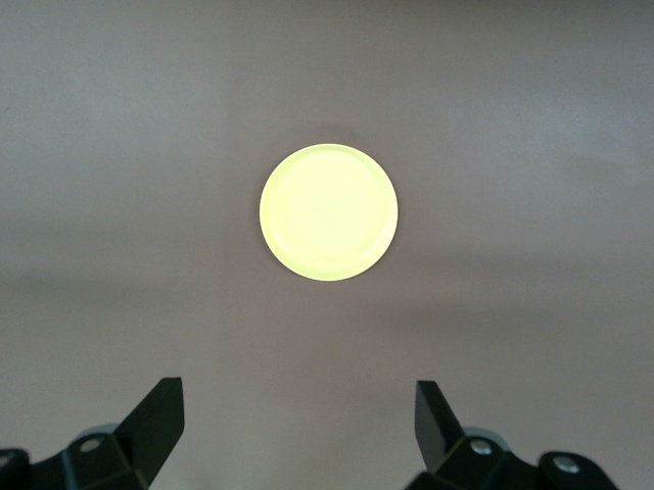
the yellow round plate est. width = 18.6 cm
